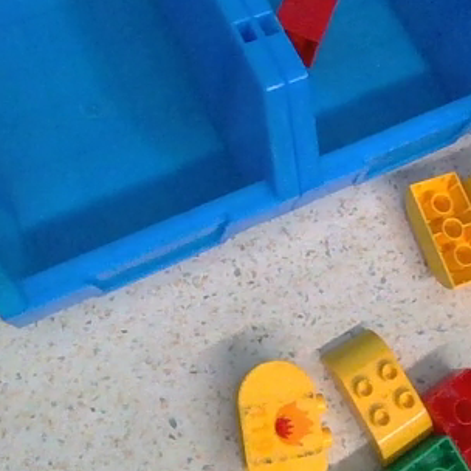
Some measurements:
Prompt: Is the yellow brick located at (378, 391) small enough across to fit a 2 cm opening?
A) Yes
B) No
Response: B

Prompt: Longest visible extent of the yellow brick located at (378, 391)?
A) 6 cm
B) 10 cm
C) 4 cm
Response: A

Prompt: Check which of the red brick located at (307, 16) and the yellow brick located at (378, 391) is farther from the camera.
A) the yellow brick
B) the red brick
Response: B

